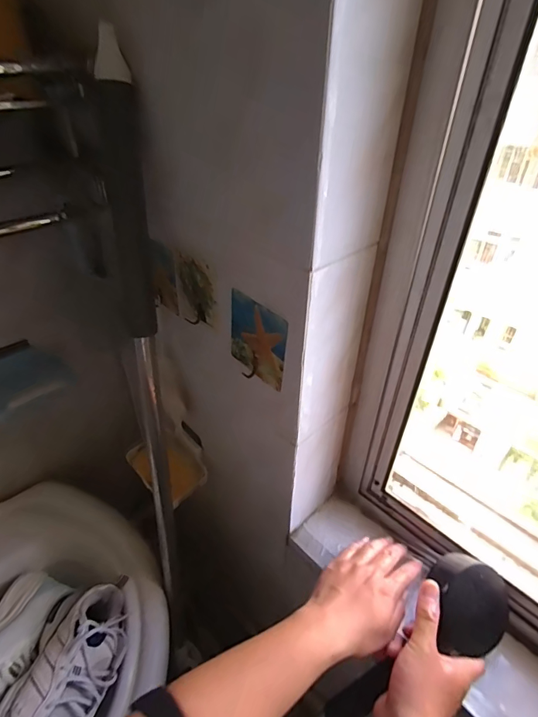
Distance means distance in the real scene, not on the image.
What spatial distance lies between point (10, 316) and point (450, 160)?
597 mm

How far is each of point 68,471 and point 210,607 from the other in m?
0.357

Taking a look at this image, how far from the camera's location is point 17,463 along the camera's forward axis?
0.677m

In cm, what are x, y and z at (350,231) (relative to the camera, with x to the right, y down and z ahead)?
(6.6, -10.3, 31.7)

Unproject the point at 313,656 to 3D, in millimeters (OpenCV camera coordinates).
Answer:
(38, 254, 339)

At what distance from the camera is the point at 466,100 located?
27.4cm

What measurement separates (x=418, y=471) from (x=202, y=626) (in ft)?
1.408

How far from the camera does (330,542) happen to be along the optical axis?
51.7cm

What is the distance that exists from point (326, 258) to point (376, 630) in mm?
358

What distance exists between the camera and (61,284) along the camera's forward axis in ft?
1.968

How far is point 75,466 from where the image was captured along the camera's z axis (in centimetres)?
74.3

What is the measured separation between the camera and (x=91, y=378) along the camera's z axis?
69.4cm

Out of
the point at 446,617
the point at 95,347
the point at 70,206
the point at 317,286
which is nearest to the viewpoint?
the point at 317,286

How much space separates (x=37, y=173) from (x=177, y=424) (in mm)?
392

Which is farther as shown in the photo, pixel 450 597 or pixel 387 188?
pixel 450 597

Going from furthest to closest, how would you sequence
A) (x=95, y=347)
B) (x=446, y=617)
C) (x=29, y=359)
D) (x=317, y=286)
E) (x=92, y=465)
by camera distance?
(x=92, y=465)
(x=95, y=347)
(x=29, y=359)
(x=446, y=617)
(x=317, y=286)

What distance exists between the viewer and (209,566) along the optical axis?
2.072 feet

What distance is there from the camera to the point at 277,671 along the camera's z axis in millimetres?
322

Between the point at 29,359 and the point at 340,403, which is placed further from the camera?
the point at 29,359

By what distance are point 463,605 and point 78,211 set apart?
2.144ft

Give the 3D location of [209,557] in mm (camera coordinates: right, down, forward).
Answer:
(-94, 319, 634)

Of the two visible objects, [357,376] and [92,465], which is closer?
[357,376]

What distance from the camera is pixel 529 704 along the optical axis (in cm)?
39.2
